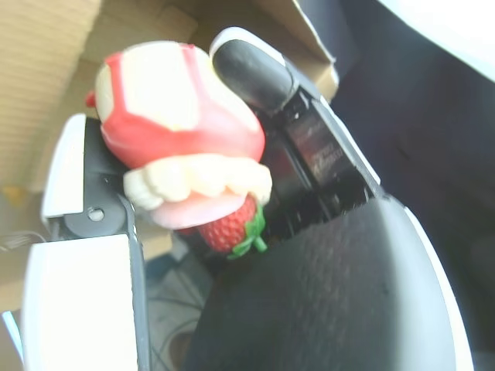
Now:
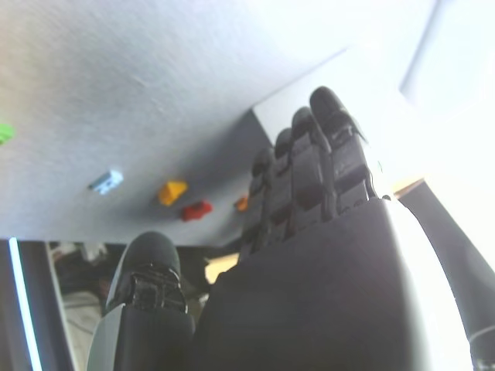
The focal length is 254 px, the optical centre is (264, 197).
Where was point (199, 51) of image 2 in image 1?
out of view
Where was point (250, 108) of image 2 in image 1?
out of view
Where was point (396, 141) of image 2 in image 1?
out of view
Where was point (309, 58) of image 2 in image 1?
out of view
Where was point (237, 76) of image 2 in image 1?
out of view
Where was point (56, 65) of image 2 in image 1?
out of view
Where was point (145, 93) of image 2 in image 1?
out of view
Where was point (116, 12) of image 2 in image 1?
out of view
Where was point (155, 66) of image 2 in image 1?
out of view
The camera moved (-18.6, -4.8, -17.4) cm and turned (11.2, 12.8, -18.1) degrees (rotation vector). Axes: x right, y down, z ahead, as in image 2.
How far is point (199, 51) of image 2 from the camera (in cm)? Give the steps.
Match in image 1: out of view, so can't triangulate
Depth ≈ 21.5 cm
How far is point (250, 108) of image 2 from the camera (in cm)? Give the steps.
Match in image 1: out of view, so can't triangulate
Depth ≈ 31.3 cm
